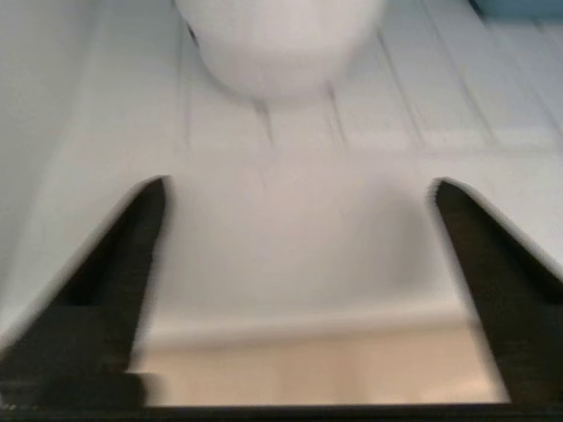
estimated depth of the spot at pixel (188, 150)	14.2 cm
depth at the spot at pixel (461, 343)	16.7 cm
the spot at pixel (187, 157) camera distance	14.0 cm
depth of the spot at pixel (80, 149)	13.7 cm
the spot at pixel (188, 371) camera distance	15.5 cm
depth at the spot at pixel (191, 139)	14.4 cm
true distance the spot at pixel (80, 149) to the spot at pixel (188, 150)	3.9 cm
